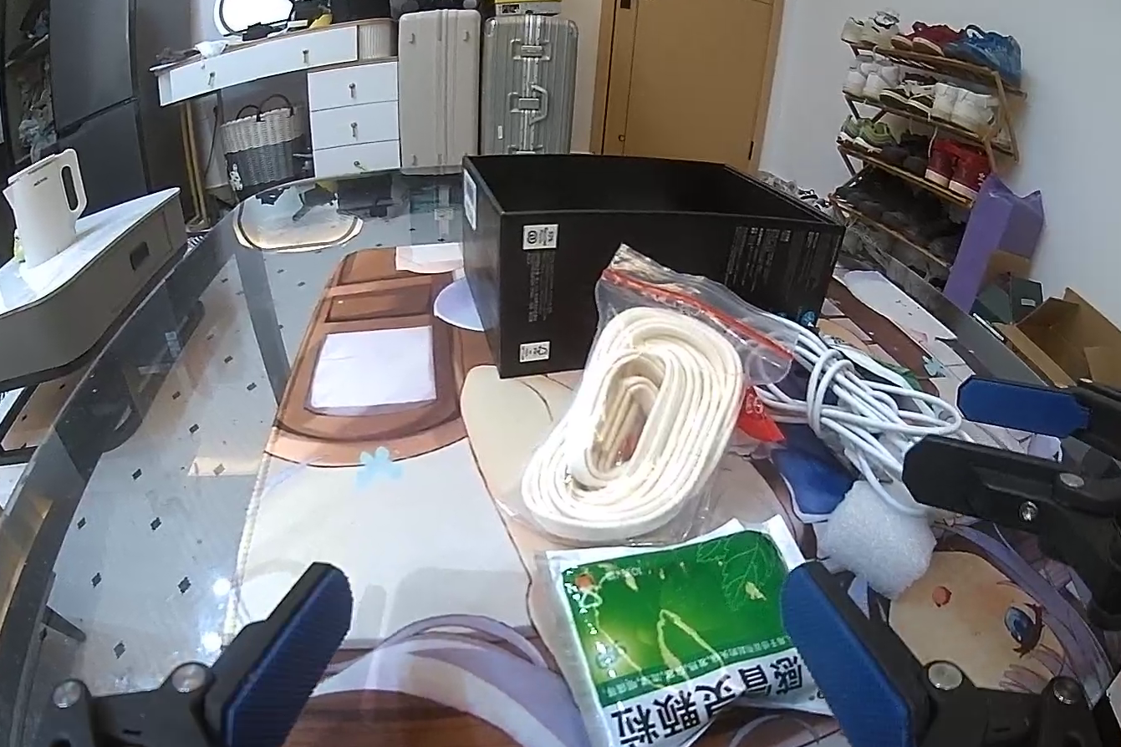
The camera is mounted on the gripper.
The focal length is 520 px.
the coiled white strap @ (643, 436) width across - 4.8 centimetres
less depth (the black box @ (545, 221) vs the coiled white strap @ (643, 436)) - The coiled white strap
